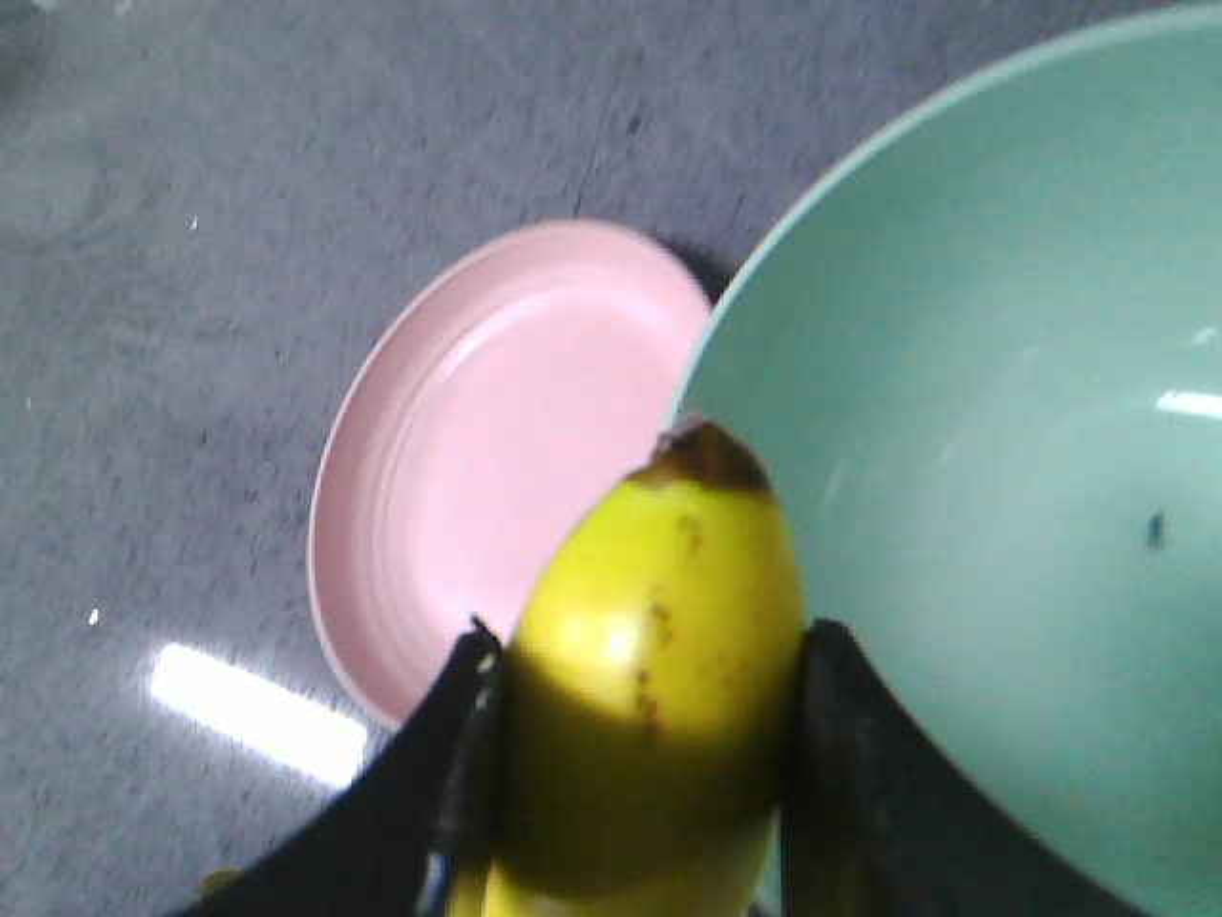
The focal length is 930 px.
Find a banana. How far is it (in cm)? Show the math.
Location: (652, 658)
Edges: (507, 661), (792, 688)
Size in pixels = sqrt((792 - 507)^2 + (688 - 661)^2) = 286 px
Real size: about 3.3 cm
Depth = focal length * real size / size in pixels = 930 * 3.3 / 286 = 10.7 cm
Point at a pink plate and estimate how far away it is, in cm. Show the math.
Location: (520, 386)
Edges: (323, 645), (639, 235)
Size in pixels = sqrt((639 - 323)^2 + (645 - 235)^2) = 518 px
Real size: about 20.2 cm
Depth = focal length * real size / size in pixels = 930 * 20.2 / 518 = 36.3 cm
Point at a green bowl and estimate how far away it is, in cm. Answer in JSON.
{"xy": [965, 352], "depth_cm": 25.9}
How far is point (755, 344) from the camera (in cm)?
24.1
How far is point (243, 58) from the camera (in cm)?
63.4
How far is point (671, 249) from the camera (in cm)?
37.4
